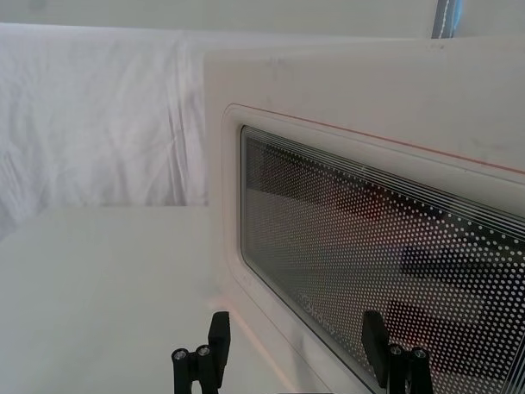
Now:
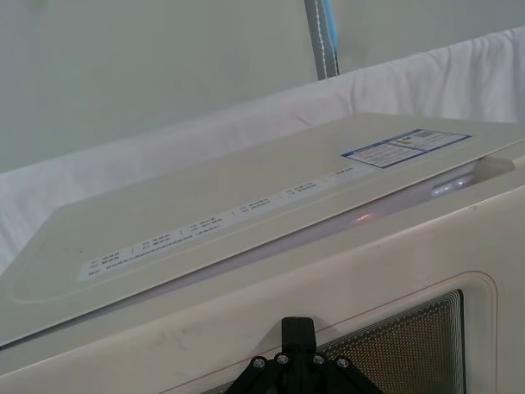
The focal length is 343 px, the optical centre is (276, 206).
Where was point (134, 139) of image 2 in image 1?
[282, 35]
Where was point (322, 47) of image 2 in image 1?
[443, 24]
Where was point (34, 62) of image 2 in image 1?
out of view
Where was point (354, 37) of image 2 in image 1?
[475, 26]
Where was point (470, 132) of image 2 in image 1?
out of view
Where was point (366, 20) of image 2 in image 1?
[492, 13]
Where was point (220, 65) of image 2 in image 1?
[352, 15]
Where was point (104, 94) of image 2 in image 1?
[256, 10]
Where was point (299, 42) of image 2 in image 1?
[424, 16]
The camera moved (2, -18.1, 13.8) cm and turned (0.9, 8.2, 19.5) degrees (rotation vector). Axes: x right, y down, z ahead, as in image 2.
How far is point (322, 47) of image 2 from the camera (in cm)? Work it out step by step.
Match in image 1: (443, 24)
Lens distortion: small
Without the rotation = (443, 24) rotated by (-0.9, -8.2, -19.5) degrees = (321, 4)
Shift in y = 4 - 47 = -43 px
Pixels from centre = 4 - 206 = -202 px
Depth = (focal length * move down - pixels from centre * move ahead) / shift = (343 * (-18.1) - (-202) * 13.8) / (-43) = (-6208.3 - (-2787.6)) / (-43) = -3420.7 / (-43) = 79.6 cm
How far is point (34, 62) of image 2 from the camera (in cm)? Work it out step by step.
Match in image 1: out of view, so can't triangulate
Estimated depth: about 62.3 cm
